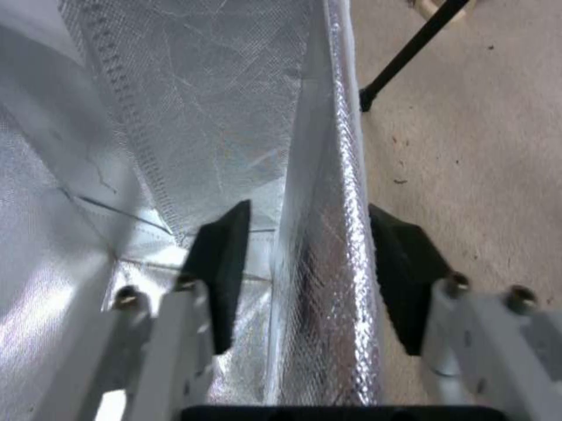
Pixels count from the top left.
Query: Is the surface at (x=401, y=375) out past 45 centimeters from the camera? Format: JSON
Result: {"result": false}
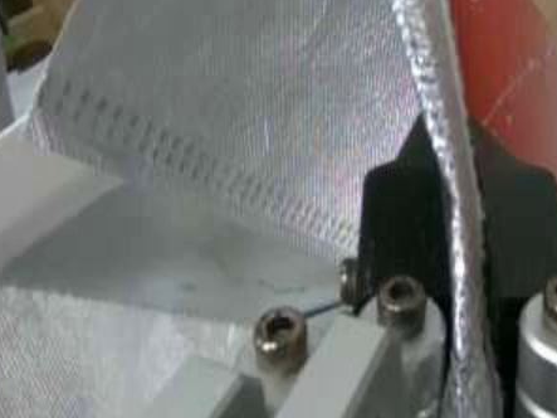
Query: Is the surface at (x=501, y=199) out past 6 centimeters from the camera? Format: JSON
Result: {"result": true}
